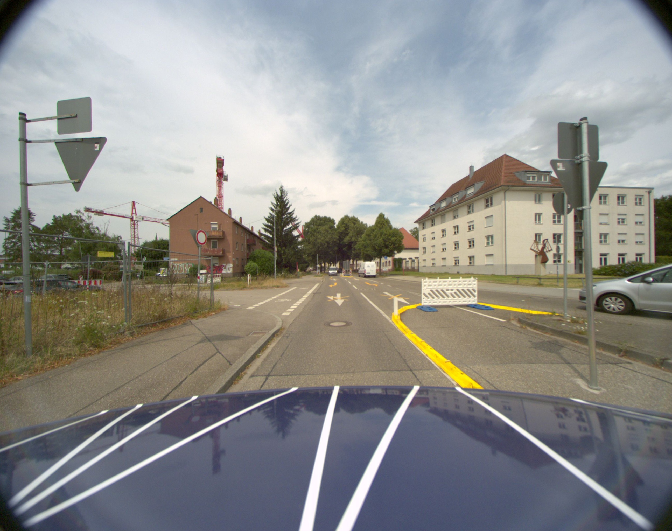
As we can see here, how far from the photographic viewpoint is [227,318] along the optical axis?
8.05 metres

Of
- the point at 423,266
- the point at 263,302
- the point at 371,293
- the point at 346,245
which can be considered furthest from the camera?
the point at 346,245

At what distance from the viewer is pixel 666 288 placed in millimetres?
6272

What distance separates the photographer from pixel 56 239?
60556 mm

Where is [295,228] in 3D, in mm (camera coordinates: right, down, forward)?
(-8453, -8079, 48084)

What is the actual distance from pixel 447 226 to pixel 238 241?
3738cm

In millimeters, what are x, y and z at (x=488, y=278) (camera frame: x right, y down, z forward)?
(16173, 1154, 25338)

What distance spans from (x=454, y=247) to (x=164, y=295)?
43347 millimetres

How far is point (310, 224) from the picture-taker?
2880 inches

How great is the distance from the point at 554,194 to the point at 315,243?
149 ft

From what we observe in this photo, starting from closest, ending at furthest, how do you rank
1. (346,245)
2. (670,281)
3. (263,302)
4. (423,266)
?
(670,281) < (263,302) < (423,266) < (346,245)

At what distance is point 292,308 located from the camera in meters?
10.1

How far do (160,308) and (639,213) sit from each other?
5540cm

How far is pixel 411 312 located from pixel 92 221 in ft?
209

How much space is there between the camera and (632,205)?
33.2 metres

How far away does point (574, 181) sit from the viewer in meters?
2.81

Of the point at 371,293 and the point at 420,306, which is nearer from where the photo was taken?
the point at 420,306

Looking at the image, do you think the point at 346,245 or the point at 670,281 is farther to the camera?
the point at 346,245

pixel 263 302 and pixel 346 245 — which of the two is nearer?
pixel 263 302

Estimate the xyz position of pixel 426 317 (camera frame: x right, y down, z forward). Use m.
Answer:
(2.90, 1.59, 7.64)

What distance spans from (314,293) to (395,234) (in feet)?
92.1

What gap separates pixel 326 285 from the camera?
72.3ft

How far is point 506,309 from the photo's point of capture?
28.6ft
